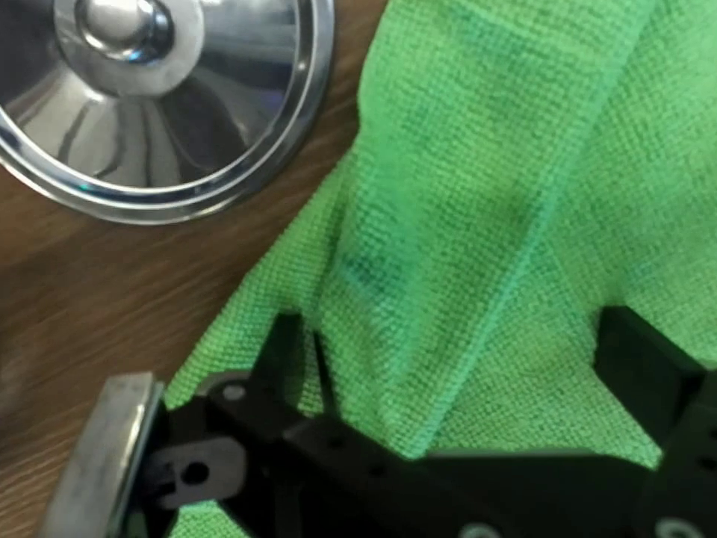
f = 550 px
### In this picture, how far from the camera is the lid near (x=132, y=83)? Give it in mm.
It's 144 millimeters away.

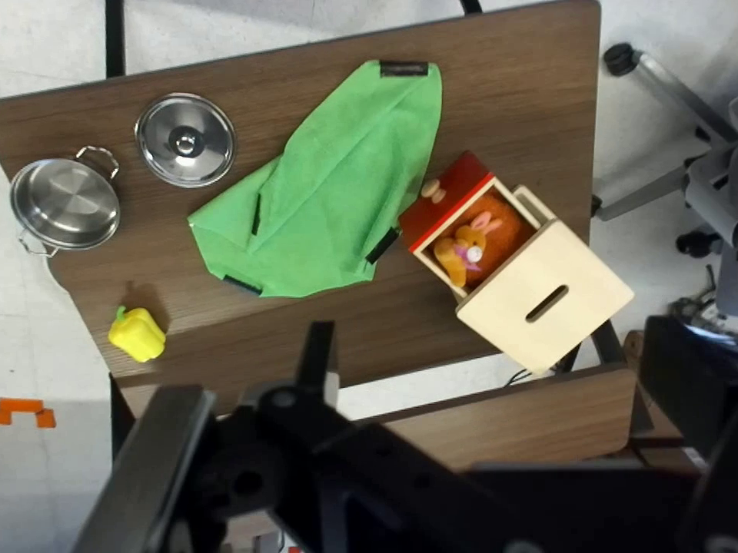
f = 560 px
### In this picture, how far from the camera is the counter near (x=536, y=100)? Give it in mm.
It's 602 millimeters away.

